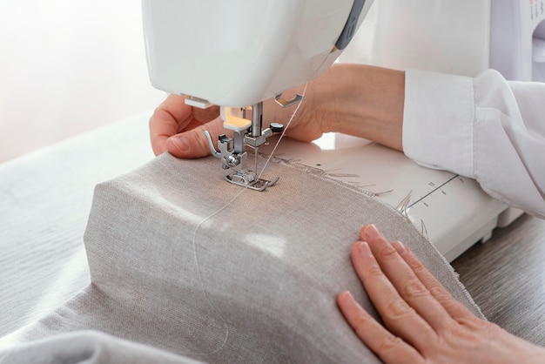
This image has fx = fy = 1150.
How far should the jaws open to grab the white shirt cuff @ x=439, y=121 (mm)? -> ~67 mm
Tell me the distance between the camera and the white shirt cuff @ x=439, y=121. I need it in mm. -> ~1088 mm
